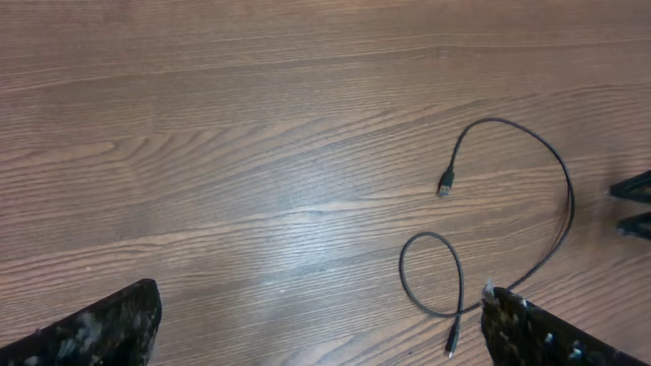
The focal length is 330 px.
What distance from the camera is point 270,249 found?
1.324ft

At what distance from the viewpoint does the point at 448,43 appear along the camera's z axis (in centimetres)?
54.3

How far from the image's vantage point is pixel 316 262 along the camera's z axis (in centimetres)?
41.0

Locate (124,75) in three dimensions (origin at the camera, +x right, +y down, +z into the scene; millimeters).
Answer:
(-263, -141, 427)

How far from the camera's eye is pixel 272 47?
47.9cm

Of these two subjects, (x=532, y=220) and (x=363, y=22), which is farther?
(x=363, y=22)

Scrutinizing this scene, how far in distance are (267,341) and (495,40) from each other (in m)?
0.589

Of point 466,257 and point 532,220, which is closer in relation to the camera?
point 466,257

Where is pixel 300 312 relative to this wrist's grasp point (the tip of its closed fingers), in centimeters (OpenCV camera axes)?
(-3.0, 11.9, 29.6)

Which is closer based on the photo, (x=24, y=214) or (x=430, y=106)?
(x=24, y=214)

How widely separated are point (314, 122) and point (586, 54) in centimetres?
53.1

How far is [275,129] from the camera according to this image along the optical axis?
446 mm

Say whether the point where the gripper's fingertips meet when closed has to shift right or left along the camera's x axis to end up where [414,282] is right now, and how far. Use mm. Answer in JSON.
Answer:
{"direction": "right", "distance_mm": 115}

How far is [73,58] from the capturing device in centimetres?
42.1

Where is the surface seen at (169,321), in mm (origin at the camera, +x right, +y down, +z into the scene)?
(-174, 153, 363)

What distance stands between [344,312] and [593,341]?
0.360m

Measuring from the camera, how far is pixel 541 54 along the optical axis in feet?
1.891

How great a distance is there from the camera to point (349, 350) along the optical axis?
0.391 metres

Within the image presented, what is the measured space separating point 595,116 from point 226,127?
0.608 meters

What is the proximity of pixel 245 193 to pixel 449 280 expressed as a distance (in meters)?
0.288

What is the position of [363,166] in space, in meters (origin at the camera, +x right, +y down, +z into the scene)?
(0.051, -0.024, 0.456)

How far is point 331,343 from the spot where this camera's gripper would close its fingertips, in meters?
0.332

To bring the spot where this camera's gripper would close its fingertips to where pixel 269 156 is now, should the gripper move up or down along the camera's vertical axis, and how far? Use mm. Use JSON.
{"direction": "up", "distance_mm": 70}

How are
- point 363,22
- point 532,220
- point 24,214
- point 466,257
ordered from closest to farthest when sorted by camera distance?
point 24,214
point 466,257
point 532,220
point 363,22

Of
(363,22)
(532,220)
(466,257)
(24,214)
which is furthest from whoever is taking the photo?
(363,22)

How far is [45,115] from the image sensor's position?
0.396 m

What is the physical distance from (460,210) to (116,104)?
478mm
